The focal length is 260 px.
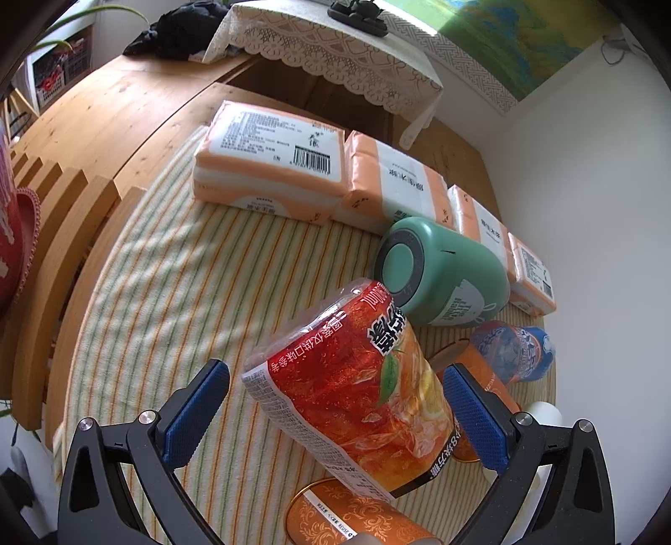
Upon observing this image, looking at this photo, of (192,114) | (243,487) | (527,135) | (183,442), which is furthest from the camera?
(527,135)

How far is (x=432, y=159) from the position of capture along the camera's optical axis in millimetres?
1002

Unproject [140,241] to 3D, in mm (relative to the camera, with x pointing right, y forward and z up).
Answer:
(-137, 141, 31)

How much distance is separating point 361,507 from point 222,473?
8.7 cm

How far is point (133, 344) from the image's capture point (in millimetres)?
120

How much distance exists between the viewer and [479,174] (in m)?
1.209

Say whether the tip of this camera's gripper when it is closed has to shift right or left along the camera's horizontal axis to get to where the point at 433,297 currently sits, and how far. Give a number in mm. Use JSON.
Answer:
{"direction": "right", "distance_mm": 59}

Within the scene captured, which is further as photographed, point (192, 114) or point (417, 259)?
point (192, 114)

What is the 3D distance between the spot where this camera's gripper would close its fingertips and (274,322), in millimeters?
56

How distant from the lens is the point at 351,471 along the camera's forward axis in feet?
0.315

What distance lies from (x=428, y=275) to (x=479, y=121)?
1.647 m

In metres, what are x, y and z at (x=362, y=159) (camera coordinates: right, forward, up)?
(0.021, 0.195, 0.105)

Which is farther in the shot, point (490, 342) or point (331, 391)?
point (490, 342)

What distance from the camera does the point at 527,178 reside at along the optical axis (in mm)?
973

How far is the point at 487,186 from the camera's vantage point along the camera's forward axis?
1193mm

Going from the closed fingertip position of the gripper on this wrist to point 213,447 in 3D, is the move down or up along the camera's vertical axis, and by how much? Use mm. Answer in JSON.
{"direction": "down", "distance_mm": 64}

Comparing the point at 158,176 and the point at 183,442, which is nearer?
the point at 183,442

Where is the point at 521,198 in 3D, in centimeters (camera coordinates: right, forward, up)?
(92.6, 100.2, 43.8)

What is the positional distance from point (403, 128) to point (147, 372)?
1.017m

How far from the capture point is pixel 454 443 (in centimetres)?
10.5

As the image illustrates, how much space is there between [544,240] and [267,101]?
121.8cm

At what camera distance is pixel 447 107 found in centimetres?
115.4

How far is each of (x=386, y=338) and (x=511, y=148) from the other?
163.5 cm

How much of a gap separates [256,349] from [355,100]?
103.4 centimetres

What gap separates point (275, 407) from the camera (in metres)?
0.095

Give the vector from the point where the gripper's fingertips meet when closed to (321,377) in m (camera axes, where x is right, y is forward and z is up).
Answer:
(-0.005, -0.043, 0.002)

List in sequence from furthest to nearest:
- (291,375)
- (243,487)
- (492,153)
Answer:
1. (492,153)
2. (243,487)
3. (291,375)
